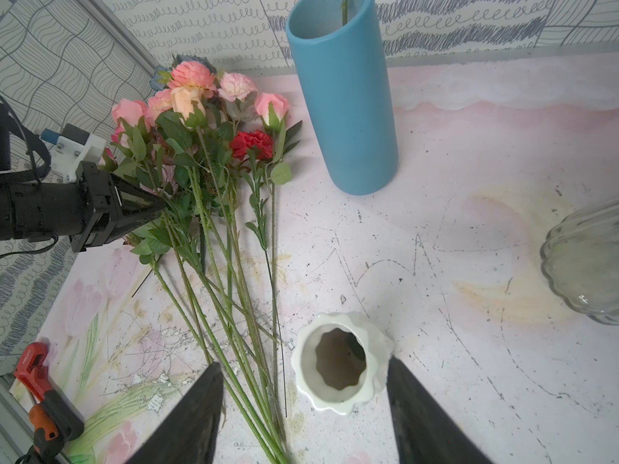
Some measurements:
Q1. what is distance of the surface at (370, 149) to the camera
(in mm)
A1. 293 mm

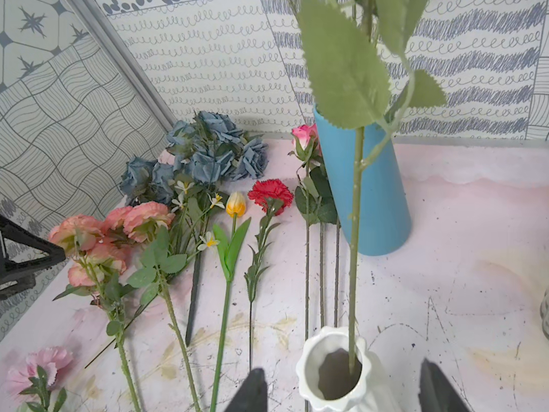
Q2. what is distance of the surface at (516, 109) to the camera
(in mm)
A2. 470 mm

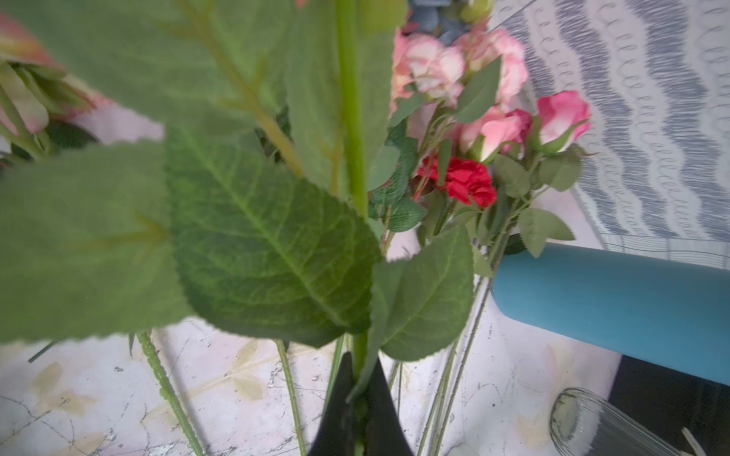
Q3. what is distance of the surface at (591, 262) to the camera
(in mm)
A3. 249 mm

